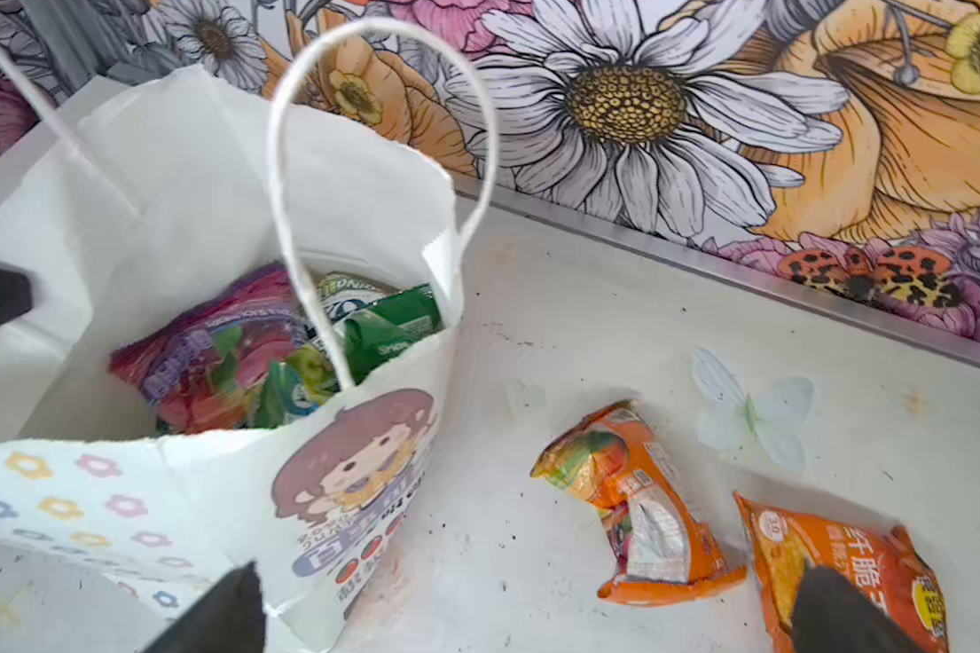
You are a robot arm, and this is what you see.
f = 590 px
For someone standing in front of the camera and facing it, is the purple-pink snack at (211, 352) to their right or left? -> Right
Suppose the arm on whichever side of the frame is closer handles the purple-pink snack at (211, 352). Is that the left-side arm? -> Yes
